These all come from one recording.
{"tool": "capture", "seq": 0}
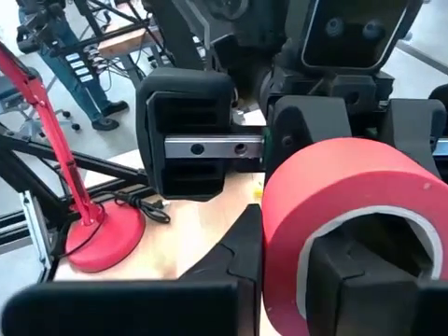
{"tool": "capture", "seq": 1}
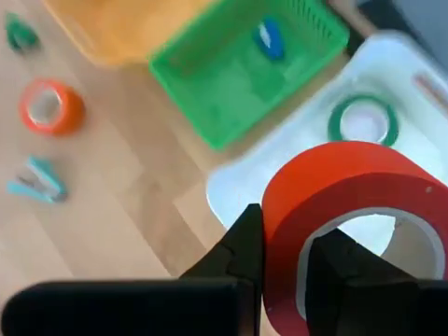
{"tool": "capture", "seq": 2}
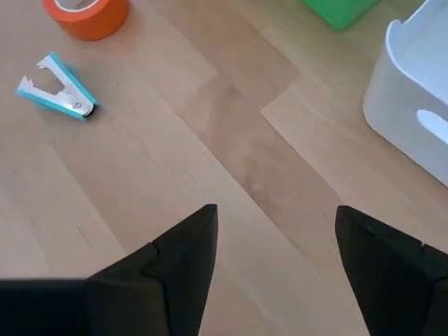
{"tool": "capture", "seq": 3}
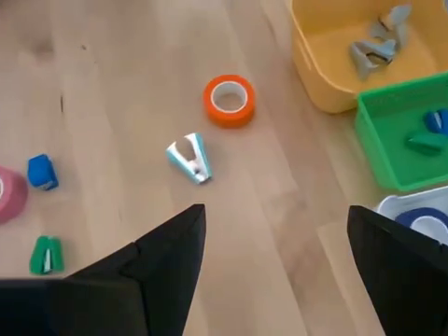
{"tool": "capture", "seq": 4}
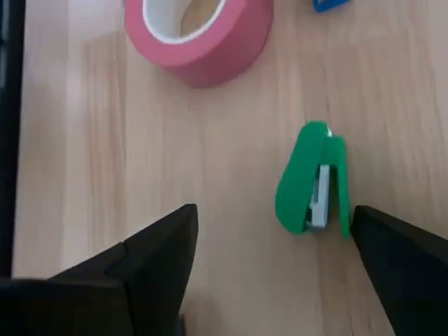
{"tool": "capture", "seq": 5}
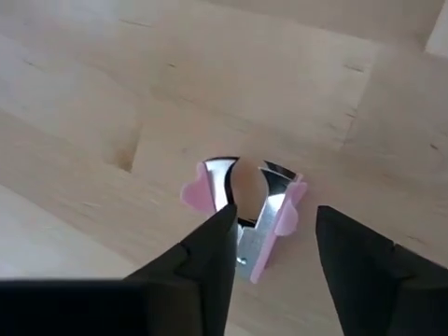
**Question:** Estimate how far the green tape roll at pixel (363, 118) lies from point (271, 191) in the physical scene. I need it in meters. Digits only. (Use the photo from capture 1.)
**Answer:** 0.207

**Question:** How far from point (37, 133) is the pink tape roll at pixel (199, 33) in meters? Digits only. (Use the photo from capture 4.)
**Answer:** 0.119

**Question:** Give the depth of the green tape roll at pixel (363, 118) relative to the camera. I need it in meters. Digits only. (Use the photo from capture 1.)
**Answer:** 0.262

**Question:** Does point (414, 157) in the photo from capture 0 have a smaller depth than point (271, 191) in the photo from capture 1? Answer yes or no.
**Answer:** No.

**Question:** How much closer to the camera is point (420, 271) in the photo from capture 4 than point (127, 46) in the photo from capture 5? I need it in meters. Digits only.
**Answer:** 0.098

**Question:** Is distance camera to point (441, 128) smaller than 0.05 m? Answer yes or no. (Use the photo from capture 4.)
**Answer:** No.

